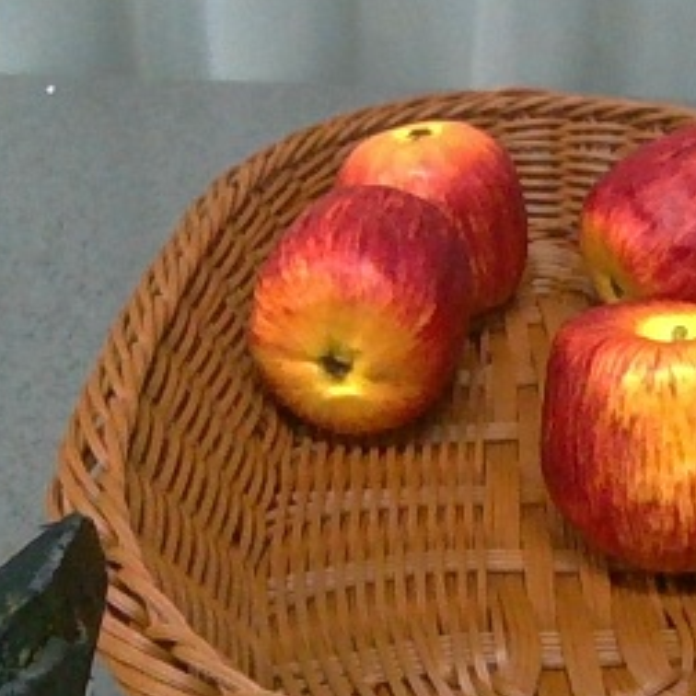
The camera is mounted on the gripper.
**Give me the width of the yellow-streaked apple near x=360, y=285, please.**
About 6.4 cm, judging by the image.

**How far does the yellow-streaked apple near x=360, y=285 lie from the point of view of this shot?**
Roughly 31.0 cm.

